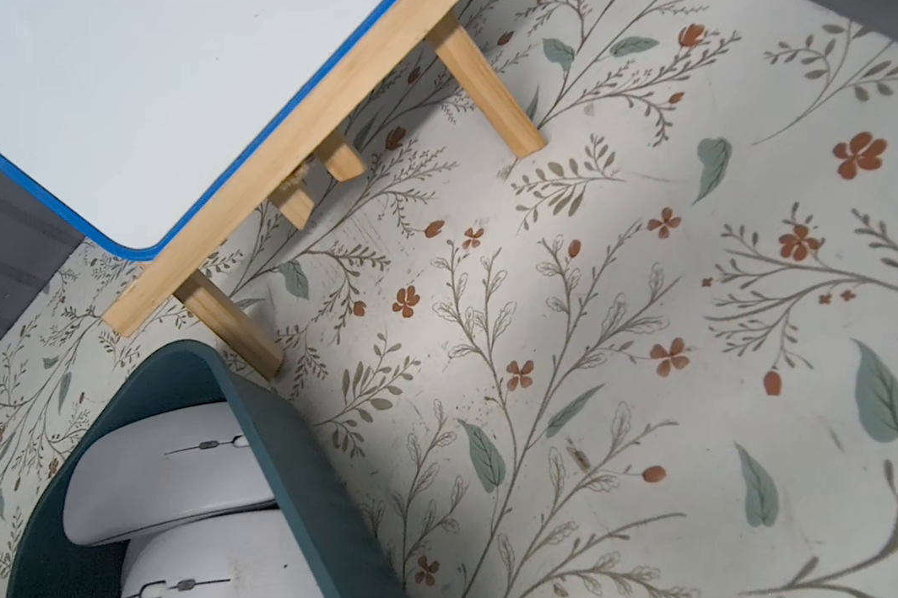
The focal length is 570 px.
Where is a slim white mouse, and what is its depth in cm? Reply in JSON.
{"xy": [172, 470], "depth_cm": 26.3}
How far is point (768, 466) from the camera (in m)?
0.188
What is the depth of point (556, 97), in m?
0.284
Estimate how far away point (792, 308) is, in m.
0.200
